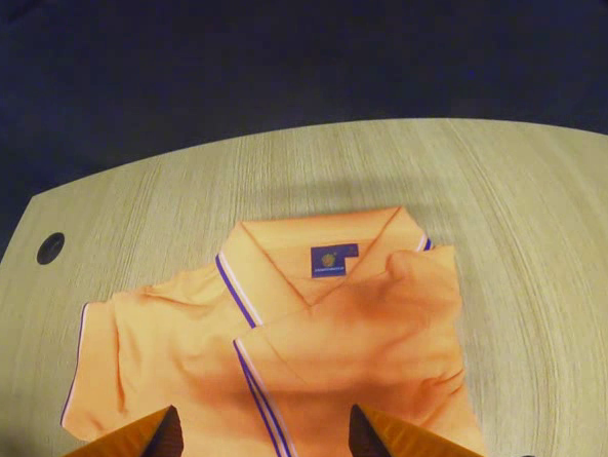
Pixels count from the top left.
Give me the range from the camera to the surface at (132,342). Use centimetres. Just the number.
24.4
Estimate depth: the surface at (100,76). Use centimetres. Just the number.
28.8
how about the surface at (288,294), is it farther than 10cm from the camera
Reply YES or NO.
YES
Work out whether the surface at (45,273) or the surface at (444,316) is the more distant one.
surface at (45,273)
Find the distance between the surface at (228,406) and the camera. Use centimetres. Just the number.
20.3
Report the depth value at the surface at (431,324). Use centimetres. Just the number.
23.0
